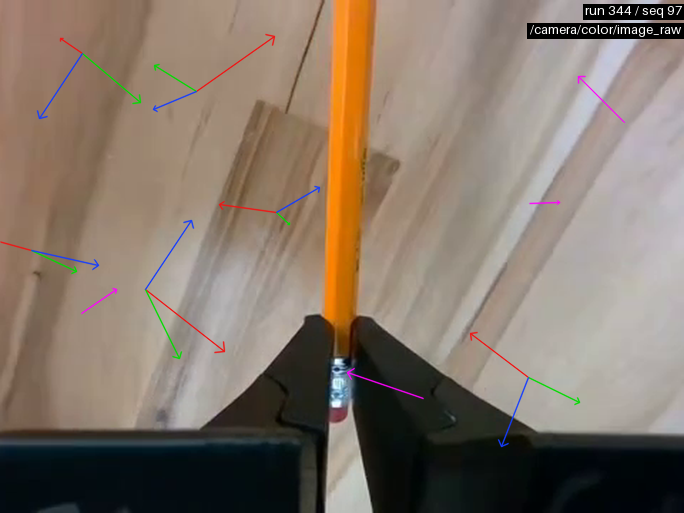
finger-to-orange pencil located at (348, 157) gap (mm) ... 44
